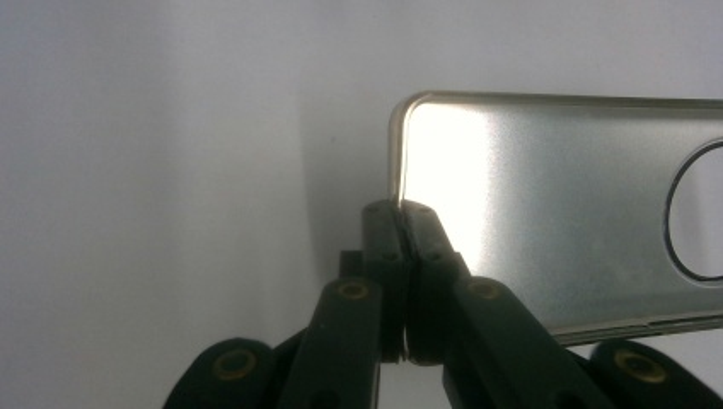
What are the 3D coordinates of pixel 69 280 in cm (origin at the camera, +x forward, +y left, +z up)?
(11.8, 9.3, -2.4)

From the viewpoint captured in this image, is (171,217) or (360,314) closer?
(360,314)

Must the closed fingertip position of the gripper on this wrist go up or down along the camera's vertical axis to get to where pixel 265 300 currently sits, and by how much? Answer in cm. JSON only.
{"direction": "down", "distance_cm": 2.8}

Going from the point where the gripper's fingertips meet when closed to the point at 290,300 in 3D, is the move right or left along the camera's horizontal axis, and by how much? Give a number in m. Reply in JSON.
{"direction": "left", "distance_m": 0.035}

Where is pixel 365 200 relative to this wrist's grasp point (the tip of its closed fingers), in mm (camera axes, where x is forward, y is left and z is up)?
(37, 7, 8)

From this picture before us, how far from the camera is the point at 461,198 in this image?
0.095m

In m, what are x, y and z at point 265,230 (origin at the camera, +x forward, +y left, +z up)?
(0.137, 0.035, -0.010)

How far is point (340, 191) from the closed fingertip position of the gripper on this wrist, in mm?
40

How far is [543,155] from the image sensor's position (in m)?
0.095

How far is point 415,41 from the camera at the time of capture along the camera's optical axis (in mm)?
166

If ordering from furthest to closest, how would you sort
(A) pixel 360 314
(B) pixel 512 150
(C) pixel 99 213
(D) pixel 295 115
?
(D) pixel 295 115, (C) pixel 99 213, (B) pixel 512 150, (A) pixel 360 314

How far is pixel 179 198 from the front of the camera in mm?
130

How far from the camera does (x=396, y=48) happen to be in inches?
6.40

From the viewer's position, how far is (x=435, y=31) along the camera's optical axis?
0.557 feet

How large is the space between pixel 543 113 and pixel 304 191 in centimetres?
8.6

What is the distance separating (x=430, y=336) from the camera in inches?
2.95

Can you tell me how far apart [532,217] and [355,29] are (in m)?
0.109

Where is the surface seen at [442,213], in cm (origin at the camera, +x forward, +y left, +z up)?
(9.5, -2.1, -0.2)

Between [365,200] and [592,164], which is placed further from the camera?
[365,200]

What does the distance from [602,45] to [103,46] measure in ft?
0.774

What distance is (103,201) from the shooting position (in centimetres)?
12.3

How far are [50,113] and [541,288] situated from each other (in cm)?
16.3

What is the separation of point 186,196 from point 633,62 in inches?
9.47

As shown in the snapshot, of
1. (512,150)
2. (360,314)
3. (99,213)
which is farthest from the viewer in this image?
(99,213)

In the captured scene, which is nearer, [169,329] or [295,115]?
[169,329]

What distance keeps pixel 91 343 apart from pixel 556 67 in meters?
0.230

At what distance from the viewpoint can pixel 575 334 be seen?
10.9 cm
